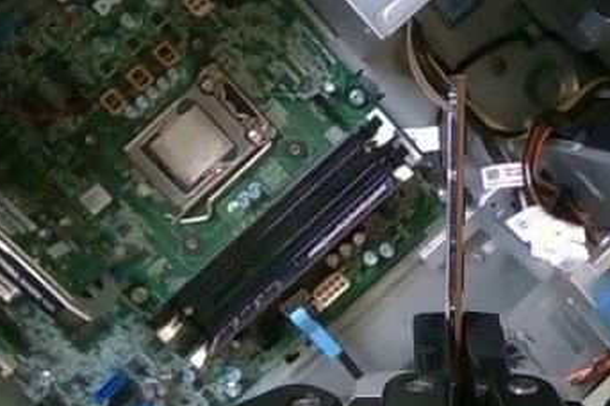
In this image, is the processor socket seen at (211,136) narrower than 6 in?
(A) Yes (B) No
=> (A) Yes
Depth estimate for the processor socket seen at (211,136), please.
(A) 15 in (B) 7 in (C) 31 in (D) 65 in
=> (A) 15 in
